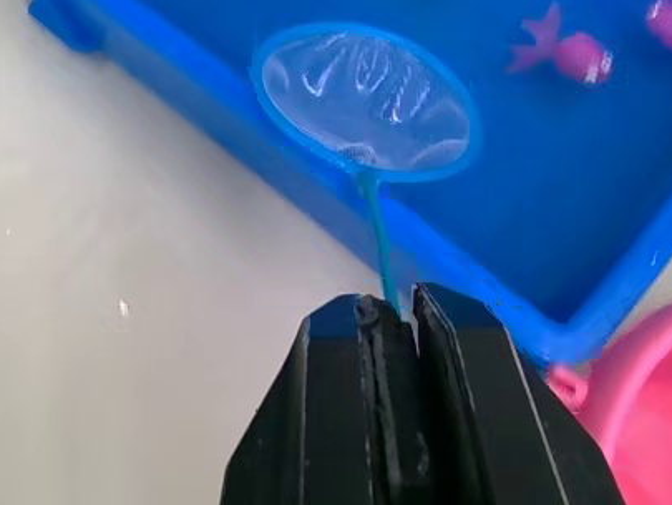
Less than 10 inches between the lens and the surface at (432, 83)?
Yes
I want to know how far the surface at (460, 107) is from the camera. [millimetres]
196 millimetres
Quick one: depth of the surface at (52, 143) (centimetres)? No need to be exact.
30 centimetres
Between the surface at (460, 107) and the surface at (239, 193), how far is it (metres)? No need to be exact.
0.11 metres
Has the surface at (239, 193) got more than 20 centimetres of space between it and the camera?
Yes
